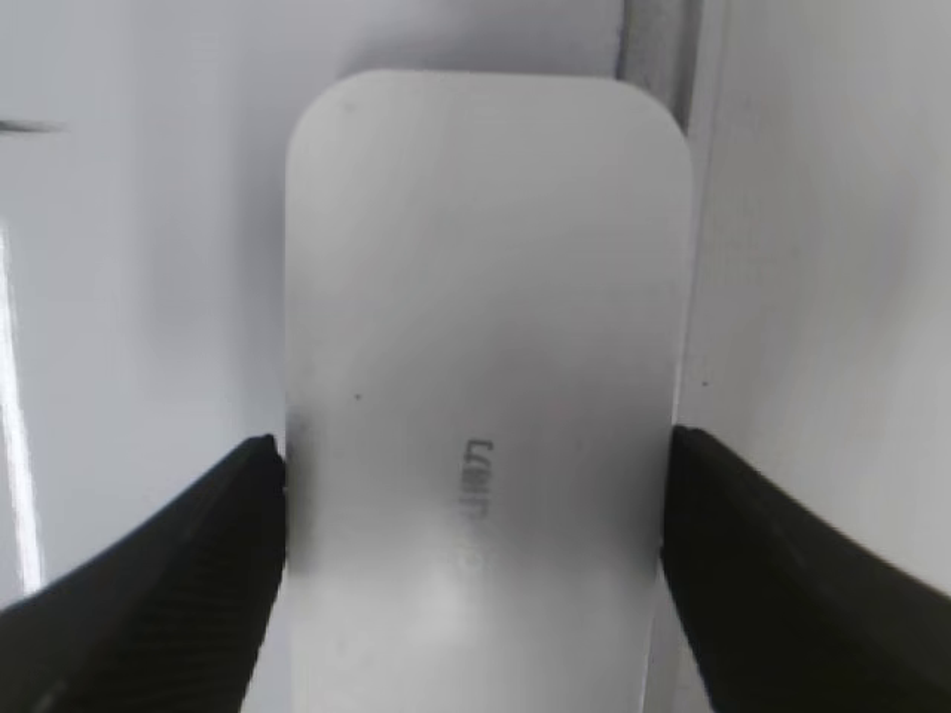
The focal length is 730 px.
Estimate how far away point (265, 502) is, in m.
0.11
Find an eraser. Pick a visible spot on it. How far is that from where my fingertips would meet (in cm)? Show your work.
Where the fingertips would meet: pixel (471, 482), depth ≈ 12.1 cm
Eraser: pixel (483, 386), depth ≈ 10.6 cm
Forward = object depth - fingertip depth = 10.6 - 12.1 = -1.5 cm
Right of the fingertips ≈ 0.2 cm
Down from the fingertips ≈ -1.7 cm
Total distance = sqrt(forward^2 + right^2 + down^2) = sqrt((-1.5)^2 + 0.2^2 + (-1.7)^2) = 2.3 cm
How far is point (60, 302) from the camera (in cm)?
14.7
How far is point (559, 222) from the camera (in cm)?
10.4
